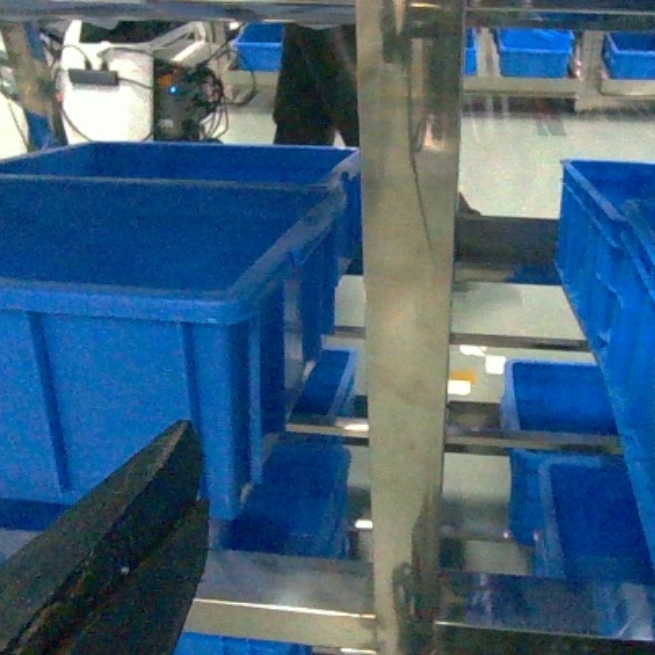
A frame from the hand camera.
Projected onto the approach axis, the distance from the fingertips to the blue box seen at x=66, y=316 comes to 10.5 inches.
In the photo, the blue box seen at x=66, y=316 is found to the left of the gripper.
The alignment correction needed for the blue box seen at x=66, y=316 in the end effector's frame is 8.8 inches left and 6.2 inches down.
